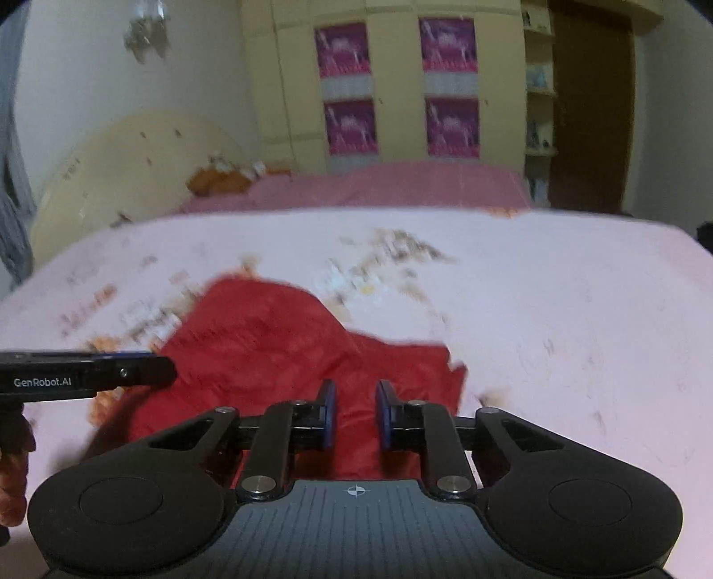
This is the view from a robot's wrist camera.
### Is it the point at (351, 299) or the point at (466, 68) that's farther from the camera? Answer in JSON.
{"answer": "point at (466, 68)"}

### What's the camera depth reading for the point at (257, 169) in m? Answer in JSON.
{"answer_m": 2.09}

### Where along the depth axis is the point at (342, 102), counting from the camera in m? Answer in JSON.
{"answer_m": 2.10}

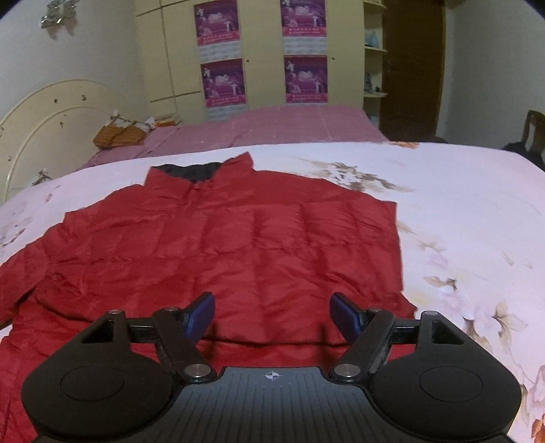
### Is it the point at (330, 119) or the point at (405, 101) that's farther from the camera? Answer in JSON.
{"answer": "point at (405, 101)"}

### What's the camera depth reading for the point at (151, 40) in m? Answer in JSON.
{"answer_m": 1.61}

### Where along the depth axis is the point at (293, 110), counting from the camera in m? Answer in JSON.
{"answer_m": 1.72}

